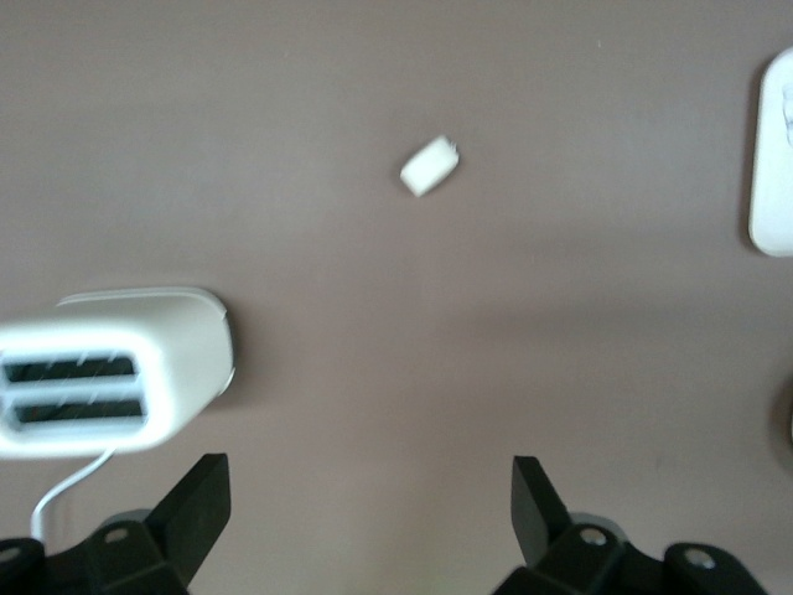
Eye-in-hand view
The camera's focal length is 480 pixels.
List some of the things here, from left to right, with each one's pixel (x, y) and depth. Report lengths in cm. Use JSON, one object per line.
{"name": "white toaster", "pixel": [123, 371], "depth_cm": 47.9}
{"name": "small white block", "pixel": [435, 161], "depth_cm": 51.7}

